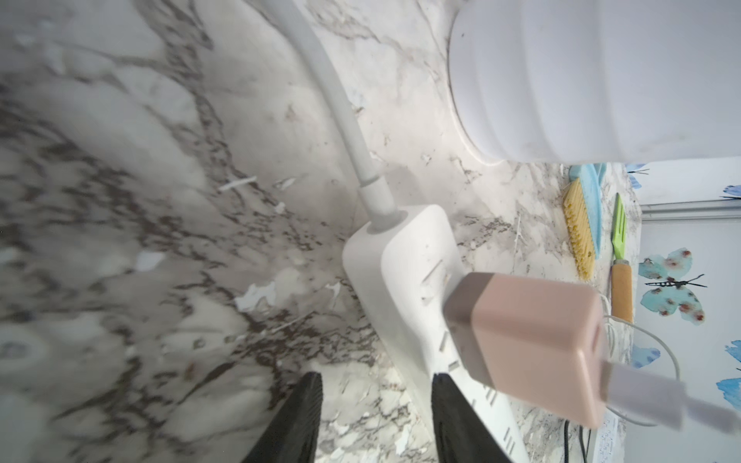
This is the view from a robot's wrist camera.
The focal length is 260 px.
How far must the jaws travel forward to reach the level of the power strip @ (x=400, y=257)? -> 0.9 centimetres
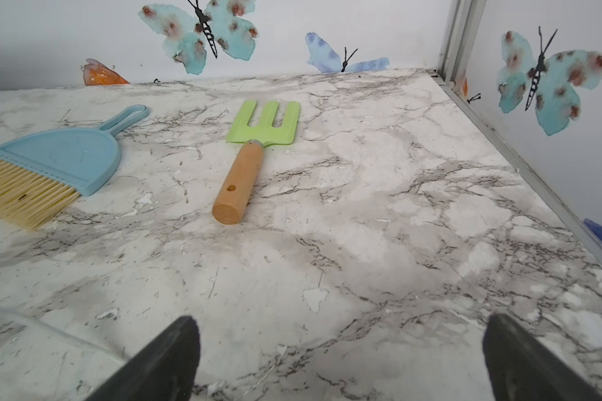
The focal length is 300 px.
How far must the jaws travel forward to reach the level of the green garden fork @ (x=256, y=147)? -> 19.2 centimetres
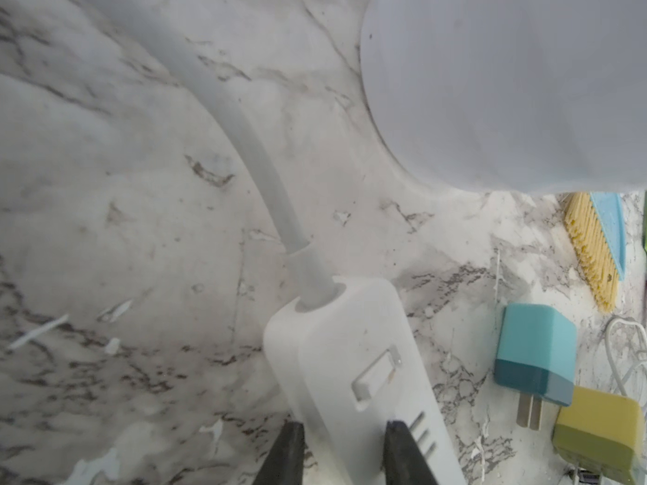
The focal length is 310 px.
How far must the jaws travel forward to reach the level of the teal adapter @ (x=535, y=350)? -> 6.3 centimetres
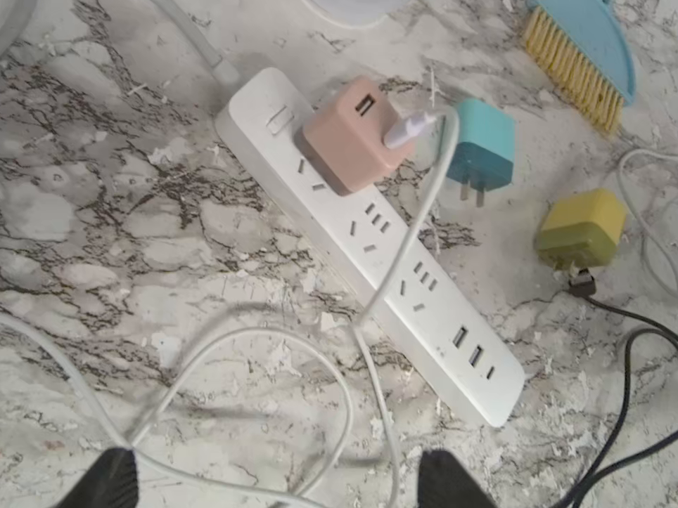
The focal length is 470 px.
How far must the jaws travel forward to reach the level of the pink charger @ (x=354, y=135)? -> 13.4 centimetres
